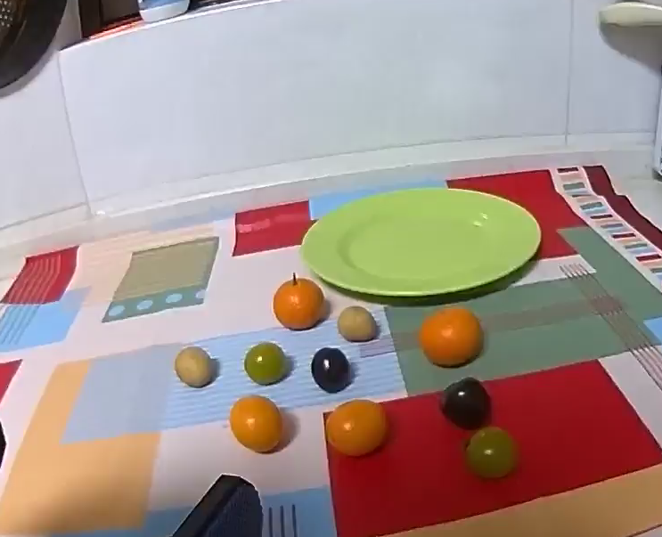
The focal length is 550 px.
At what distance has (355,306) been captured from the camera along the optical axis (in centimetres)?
39.7

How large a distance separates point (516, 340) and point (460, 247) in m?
0.145

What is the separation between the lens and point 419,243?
51.3 centimetres

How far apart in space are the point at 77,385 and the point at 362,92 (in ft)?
1.339

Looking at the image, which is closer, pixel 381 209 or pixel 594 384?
pixel 594 384

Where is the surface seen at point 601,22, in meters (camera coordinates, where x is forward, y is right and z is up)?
(0.541, 0.295, 0.299)

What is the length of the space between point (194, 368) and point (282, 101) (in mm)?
328

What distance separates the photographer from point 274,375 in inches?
14.37

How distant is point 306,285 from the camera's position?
41.7 centimetres

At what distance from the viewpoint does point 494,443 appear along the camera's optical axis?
0.261 metres

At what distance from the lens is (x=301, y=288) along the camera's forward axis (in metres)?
0.415

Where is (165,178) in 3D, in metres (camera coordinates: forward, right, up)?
(0.618, -0.197, 0.104)

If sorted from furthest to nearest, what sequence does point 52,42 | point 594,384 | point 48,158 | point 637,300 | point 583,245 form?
point 48,158 → point 52,42 → point 583,245 → point 637,300 → point 594,384

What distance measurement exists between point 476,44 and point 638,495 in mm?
494

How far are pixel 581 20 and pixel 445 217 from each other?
0.290m

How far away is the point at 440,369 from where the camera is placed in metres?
0.356

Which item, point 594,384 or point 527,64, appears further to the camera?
point 527,64

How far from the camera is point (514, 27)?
54.8cm

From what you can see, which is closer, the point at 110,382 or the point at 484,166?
the point at 110,382

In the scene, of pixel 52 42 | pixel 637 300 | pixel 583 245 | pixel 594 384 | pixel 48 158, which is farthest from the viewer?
pixel 48 158

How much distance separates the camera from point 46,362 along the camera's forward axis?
1.455 ft

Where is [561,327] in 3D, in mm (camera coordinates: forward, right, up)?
(374, 168, -42)

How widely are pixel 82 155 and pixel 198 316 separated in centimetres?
28.5
